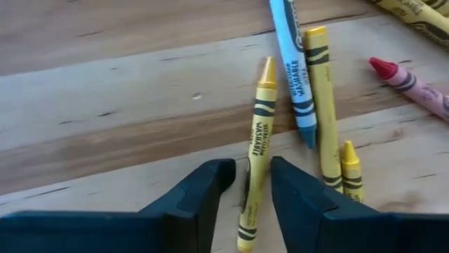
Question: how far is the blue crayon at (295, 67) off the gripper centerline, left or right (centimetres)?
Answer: Right: 1.6 centimetres.

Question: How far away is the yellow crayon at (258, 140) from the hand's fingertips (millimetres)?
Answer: Approximately 20 millimetres.

